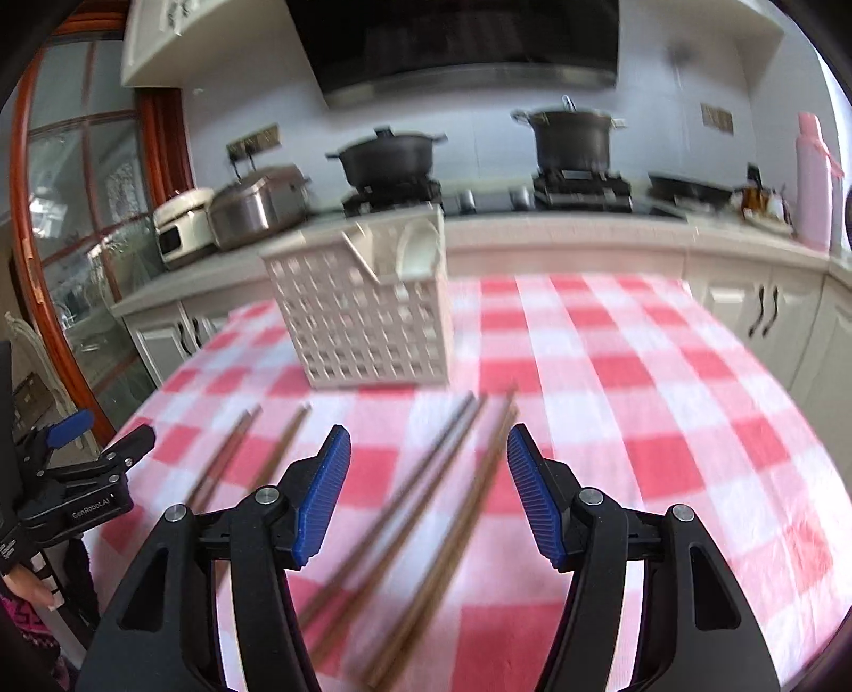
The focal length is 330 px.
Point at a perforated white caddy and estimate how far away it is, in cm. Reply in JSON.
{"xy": [362, 291], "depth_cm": 25.7}
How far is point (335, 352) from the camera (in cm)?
29.3
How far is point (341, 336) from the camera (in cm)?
28.2
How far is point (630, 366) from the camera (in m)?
0.28
